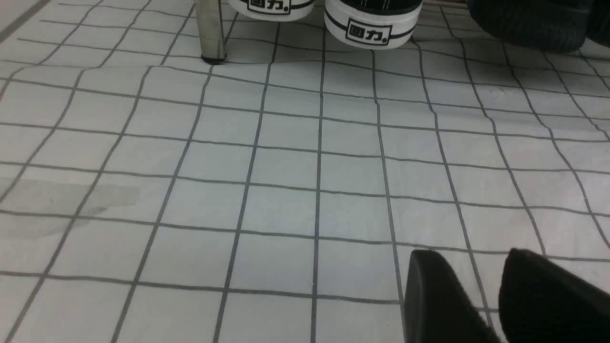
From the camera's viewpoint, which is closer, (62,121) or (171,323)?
(171,323)

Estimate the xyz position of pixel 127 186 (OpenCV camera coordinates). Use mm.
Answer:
(-133, 7, 317)

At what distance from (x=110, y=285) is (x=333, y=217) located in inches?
5.97

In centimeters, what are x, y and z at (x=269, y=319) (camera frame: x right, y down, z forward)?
(-2.2, 8.4, 25.3)

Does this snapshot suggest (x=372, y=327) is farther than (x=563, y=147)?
No

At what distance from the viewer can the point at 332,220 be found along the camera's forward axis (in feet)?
1.023

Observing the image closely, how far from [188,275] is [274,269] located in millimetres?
54

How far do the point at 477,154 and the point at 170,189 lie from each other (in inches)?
10.28

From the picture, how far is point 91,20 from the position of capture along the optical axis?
0.499 m

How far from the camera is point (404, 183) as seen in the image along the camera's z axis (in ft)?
1.142

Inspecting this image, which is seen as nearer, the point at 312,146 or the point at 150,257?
the point at 150,257

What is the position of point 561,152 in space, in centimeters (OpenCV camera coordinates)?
(22.9, -2.2, 39.0)

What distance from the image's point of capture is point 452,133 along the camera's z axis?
402mm

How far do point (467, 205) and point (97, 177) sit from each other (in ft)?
0.923

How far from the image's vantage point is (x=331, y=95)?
1.411 ft

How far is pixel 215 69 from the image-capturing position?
440 millimetres

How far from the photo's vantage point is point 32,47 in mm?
447

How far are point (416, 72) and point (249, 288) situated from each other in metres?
0.318

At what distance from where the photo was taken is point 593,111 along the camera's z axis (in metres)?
0.449

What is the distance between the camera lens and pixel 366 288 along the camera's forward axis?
0.273 metres

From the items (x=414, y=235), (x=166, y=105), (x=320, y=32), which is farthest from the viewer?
(x=320, y=32)

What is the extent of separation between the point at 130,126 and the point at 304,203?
16.6 centimetres

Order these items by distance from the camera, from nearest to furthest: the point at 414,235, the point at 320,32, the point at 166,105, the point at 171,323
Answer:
the point at 171,323
the point at 414,235
the point at 166,105
the point at 320,32
